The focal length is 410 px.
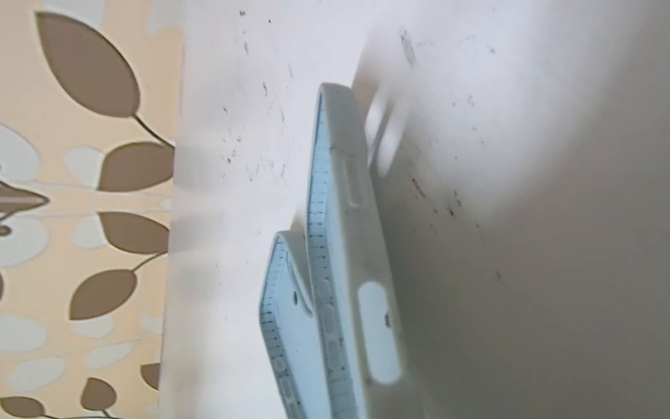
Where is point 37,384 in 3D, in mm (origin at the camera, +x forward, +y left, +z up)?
(744, 479, -274)

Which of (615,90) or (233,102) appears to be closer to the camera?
(615,90)

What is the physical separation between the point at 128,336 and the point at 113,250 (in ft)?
0.603

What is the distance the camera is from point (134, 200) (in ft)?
2.040

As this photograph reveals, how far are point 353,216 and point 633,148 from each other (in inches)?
2.66

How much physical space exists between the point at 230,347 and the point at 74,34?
356 millimetres

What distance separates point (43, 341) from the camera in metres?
0.699

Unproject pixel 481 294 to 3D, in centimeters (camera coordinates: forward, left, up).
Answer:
(10.9, -4.2, -2.3)

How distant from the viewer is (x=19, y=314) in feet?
2.155

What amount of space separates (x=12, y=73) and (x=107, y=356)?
0.457 meters

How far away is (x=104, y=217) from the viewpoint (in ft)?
2.034

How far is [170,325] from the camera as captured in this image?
2.141 feet

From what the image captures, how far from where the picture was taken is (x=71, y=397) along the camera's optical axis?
2.593ft

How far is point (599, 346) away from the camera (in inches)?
3.09

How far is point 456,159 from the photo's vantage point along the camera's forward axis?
0.384 ft

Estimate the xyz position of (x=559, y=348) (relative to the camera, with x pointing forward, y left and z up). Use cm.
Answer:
(8.7, -5.4, -3.1)

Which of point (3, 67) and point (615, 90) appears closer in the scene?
point (615, 90)

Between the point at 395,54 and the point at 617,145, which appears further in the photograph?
the point at 395,54

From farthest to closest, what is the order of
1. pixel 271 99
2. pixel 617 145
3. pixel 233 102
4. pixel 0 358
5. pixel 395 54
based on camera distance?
pixel 0 358 → pixel 233 102 → pixel 271 99 → pixel 395 54 → pixel 617 145

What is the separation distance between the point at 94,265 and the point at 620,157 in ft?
2.326

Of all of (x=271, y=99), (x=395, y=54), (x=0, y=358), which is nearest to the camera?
(x=395, y=54)

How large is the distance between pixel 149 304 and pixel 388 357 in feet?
2.386

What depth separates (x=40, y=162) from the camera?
21.94 inches
